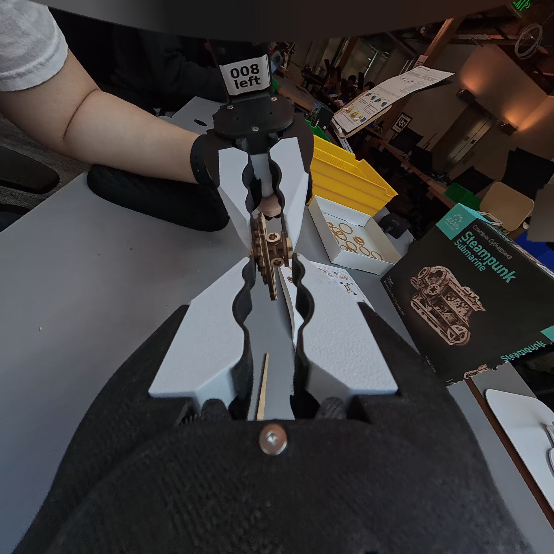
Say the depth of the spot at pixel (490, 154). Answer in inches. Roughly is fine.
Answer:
approximately 190 inches
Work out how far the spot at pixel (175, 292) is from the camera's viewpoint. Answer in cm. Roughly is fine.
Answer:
approximately 25 centimeters
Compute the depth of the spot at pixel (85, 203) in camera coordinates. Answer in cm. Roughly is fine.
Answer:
approximately 28 centimeters
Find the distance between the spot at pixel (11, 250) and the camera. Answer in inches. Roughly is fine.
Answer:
approximately 8 inches
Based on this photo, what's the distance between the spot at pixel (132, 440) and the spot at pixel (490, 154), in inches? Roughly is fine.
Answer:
approximately 276 inches
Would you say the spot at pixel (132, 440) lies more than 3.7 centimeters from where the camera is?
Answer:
yes
